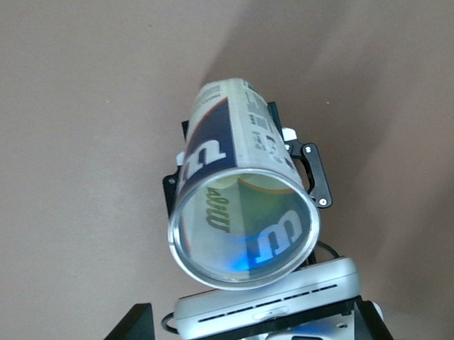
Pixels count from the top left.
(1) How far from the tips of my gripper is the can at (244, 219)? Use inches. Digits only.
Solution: 3
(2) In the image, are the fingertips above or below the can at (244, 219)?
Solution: below
